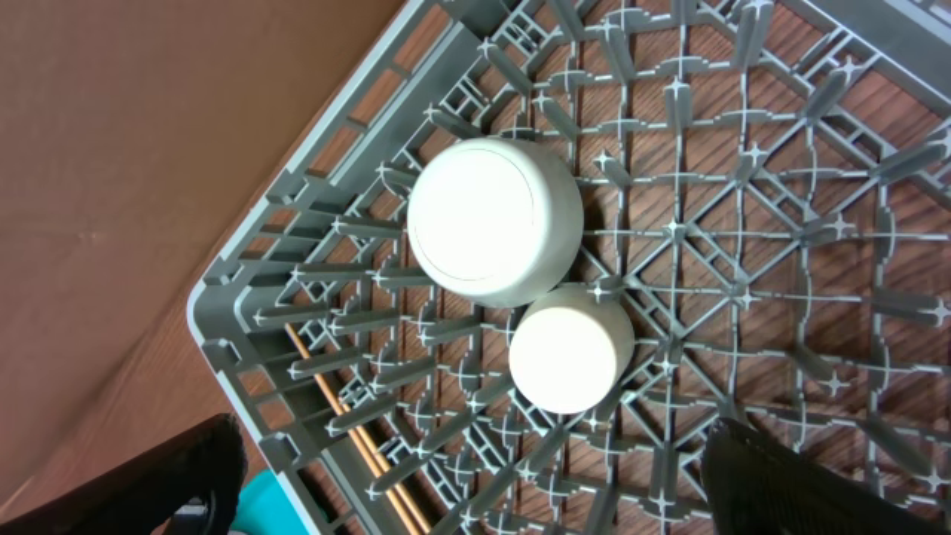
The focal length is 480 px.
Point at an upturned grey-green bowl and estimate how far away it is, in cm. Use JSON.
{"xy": [494, 220], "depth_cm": 29.1}
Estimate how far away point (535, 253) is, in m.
0.282
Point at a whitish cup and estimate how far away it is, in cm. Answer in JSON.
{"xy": [572, 352], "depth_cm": 25.6}
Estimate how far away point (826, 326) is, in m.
0.291
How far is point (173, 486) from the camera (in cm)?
7.4
